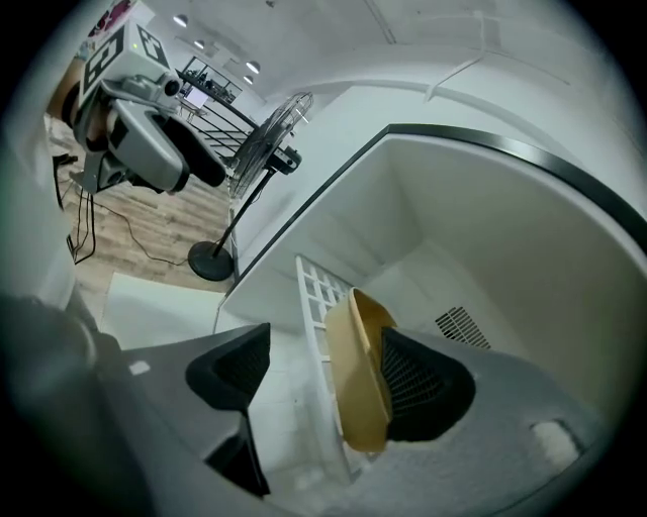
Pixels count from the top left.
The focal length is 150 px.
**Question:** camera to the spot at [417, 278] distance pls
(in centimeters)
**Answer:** 24 cm

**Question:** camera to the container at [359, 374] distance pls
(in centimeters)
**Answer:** 10 cm

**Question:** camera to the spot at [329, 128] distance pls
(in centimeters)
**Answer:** 109 cm

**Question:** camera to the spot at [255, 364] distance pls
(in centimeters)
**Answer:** 7 cm

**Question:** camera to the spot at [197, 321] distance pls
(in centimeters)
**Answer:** 25 cm

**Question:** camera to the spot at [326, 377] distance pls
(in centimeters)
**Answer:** 11 cm

